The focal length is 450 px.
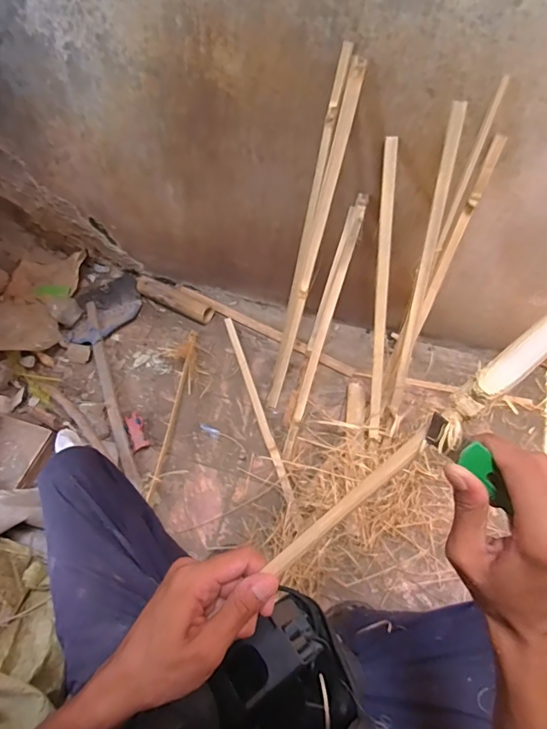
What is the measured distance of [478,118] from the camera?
2.774 feet

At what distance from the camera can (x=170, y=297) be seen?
1337 mm

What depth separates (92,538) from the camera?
0.63 meters

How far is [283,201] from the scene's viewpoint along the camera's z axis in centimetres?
111.1

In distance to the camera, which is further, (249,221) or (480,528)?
(249,221)

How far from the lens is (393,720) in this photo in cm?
52.6

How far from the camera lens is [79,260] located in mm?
1363

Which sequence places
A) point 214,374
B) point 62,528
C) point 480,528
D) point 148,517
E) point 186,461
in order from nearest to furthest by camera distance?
1. point 480,528
2. point 62,528
3. point 148,517
4. point 186,461
5. point 214,374

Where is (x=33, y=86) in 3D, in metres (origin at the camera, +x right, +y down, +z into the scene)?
(-0.542, -0.619, 1.031)

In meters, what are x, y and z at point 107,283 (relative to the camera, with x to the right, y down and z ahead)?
(-0.532, -0.254, 1.421)

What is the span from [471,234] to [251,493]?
75.3 centimetres

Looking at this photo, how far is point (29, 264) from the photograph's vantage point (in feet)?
4.71

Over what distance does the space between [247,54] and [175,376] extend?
0.71 metres

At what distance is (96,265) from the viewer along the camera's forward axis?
1.41 metres

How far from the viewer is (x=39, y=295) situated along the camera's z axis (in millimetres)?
1306

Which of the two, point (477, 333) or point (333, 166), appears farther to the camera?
point (477, 333)

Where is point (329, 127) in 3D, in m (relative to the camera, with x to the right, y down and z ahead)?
(0.101, -0.439, 0.887)

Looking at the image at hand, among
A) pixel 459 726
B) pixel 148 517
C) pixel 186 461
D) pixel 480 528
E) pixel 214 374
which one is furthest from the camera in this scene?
pixel 214 374

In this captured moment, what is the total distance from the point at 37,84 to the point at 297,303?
0.76m

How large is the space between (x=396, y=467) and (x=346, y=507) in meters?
0.04

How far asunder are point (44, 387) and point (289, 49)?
932 mm

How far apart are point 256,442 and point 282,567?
2.645 ft

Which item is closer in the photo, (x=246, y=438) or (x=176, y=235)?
(x=246, y=438)
